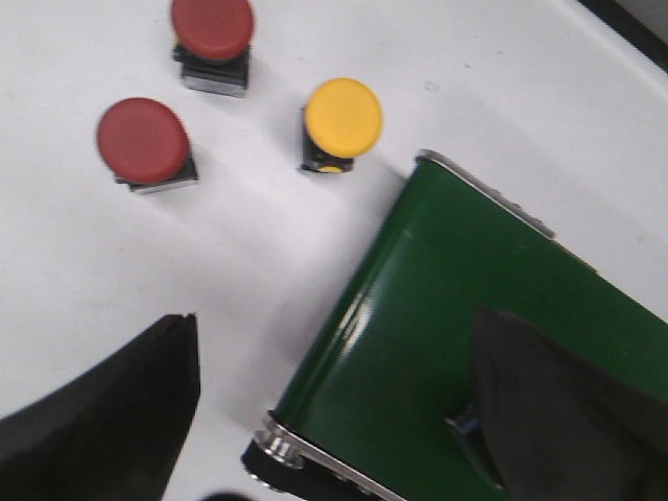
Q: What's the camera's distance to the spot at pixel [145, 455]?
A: Roughly 89mm
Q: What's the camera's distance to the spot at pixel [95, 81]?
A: Roughly 295mm
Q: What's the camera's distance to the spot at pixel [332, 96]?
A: Roughly 248mm
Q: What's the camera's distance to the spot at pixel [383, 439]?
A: Roughly 250mm
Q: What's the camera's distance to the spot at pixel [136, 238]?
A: Roughly 296mm
